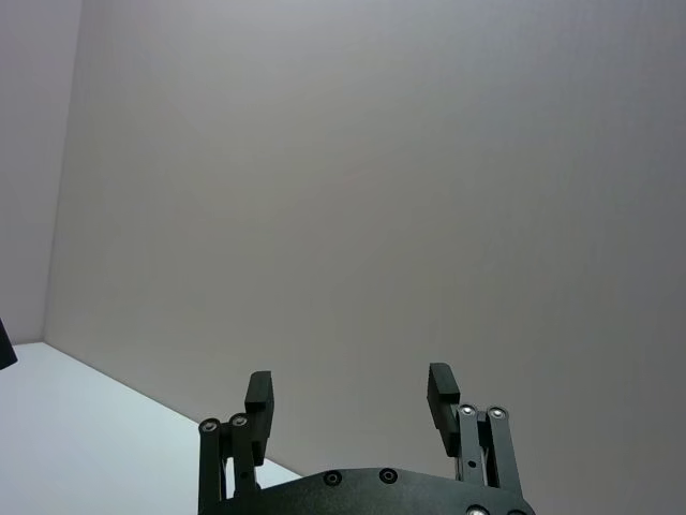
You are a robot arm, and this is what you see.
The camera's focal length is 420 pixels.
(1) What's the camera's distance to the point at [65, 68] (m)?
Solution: approx. 0.688m
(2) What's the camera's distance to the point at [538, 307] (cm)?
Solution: approx. 37.1cm
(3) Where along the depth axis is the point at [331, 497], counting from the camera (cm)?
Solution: approx. 9.5cm
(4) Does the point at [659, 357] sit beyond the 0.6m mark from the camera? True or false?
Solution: false
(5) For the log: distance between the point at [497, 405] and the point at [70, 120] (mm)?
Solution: approx. 790mm
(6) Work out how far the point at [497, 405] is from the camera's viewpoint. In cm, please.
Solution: approx. 38.6cm
